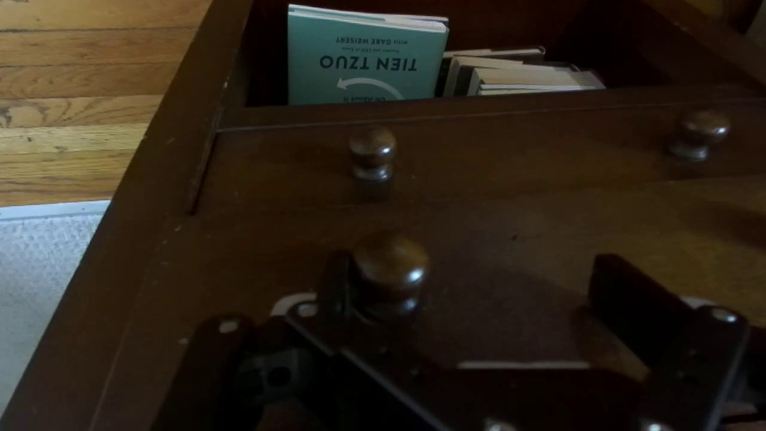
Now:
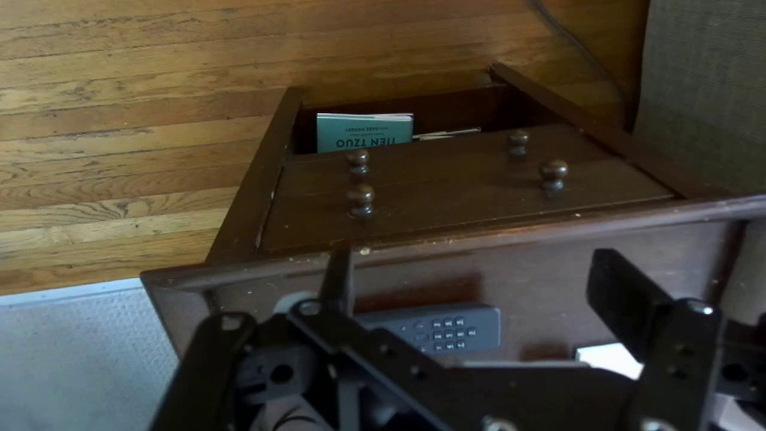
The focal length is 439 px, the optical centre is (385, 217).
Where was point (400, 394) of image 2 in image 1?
on the gripper
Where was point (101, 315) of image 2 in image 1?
[3, 246]
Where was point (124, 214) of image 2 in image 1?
[7, 122]
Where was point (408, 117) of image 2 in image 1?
[440, 25]
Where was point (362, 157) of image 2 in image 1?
[384, 149]
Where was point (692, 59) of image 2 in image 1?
out of view
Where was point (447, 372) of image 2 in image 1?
on the gripper
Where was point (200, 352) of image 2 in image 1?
on the gripper
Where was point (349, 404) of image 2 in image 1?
on the gripper
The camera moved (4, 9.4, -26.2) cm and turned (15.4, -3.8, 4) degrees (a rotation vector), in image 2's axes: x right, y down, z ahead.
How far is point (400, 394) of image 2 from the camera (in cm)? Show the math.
In image 1: it moves with the camera, so can't triangulate
Estimated depth: about 8.0 cm
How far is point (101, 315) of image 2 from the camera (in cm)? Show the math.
In image 1: (3, 246)
Lens distortion: small
Corrected for the turn = (3, 246) rotated by (-15.4, 3.8, -4) degrees = (37, 391)
Shift in y = 391 - 315 = 76 px
Pixels from centre = 391 - 217 = 174 px
Depth = (focal length * move down - pixels from centre * move ahead) / shift = (439 * 9.4 - 174 * (-26.2)) / 76 = (4126.6 - (-4558.8)) / 76 = 8685.4 / 76 = 114.3 cm
